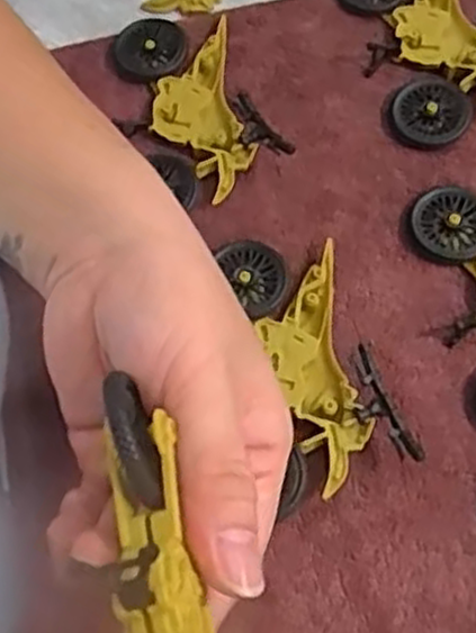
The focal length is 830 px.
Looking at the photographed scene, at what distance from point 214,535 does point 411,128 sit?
0.25m

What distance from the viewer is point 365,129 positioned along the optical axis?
40.8cm

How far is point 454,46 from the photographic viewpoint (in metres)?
0.41

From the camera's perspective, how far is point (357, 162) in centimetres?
40.1

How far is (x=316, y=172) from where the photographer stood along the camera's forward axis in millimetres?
398

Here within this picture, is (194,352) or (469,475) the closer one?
(194,352)

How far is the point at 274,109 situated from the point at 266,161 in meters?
0.03

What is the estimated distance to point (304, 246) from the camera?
38.5 cm

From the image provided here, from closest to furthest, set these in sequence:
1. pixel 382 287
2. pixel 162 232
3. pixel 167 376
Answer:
pixel 167 376 → pixel 162 232 → pixel 382 287

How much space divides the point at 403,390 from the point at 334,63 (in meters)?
0.17

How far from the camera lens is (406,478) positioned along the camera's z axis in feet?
1.15

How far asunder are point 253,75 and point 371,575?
24.1 centimetres

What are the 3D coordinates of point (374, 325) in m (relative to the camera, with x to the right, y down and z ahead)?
(0.060, 0.003, 0.375)

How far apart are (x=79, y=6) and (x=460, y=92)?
0.21m

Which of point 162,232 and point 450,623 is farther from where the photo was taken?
point 450,623

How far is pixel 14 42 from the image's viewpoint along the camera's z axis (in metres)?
0.32

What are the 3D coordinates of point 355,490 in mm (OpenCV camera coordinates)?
(47, 70, 351)

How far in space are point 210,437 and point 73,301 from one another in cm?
6.7

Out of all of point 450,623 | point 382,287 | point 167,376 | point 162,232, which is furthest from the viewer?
point 382,287

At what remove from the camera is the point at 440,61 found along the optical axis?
0.41 m

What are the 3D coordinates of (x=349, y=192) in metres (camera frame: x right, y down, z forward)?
(0.053, -0.059, 0.394)

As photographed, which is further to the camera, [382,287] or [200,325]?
[382,287]

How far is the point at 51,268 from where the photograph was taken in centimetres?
27.6
